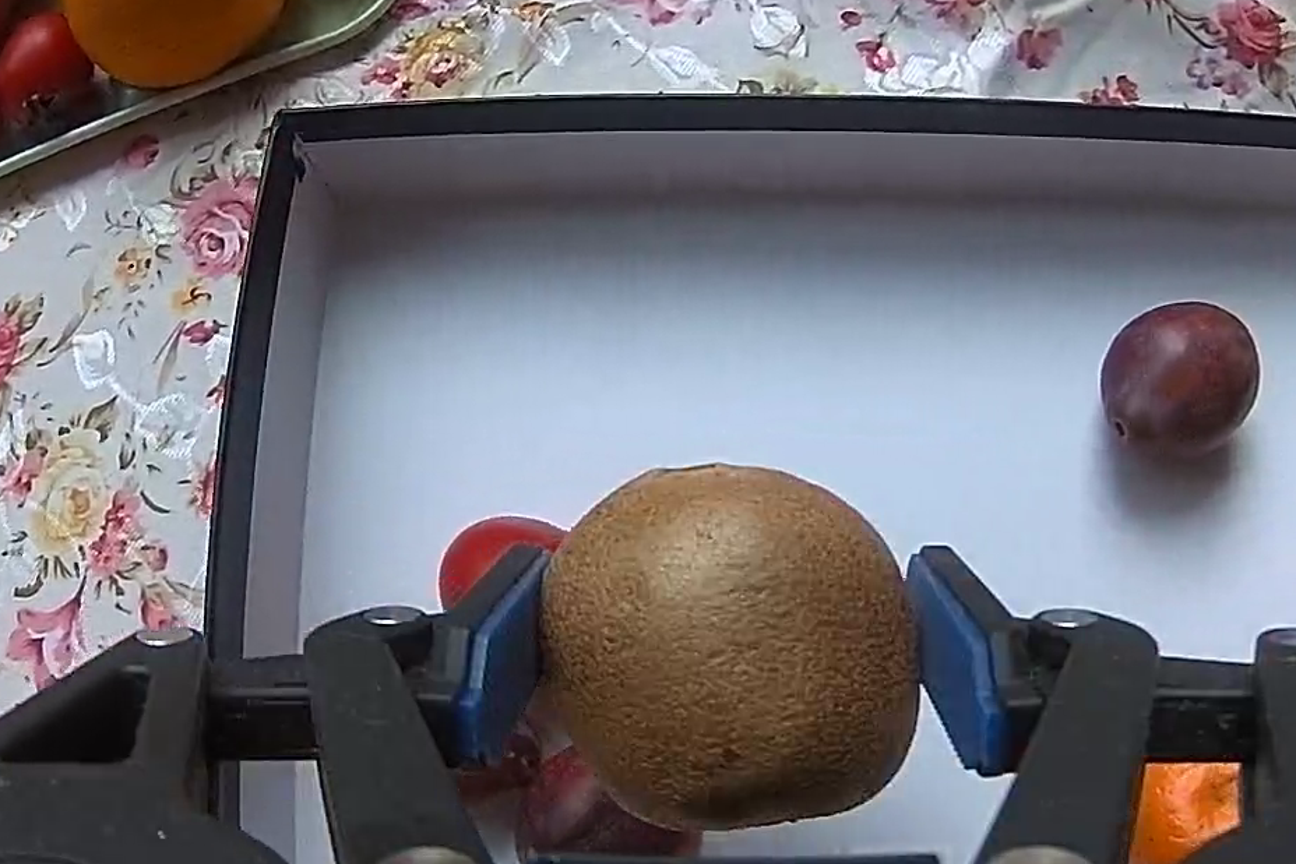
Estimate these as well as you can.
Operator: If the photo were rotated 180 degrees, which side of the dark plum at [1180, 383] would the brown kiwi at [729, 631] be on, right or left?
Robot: Right.
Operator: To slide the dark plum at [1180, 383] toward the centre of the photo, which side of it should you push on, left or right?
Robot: Right.
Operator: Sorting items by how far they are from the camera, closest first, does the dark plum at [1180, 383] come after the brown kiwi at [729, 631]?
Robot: Yes.
